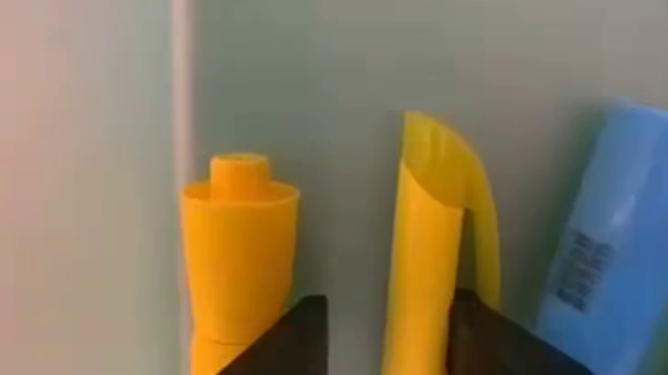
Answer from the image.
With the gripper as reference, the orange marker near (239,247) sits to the left.
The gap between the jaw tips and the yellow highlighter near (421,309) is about 0.5 inches.
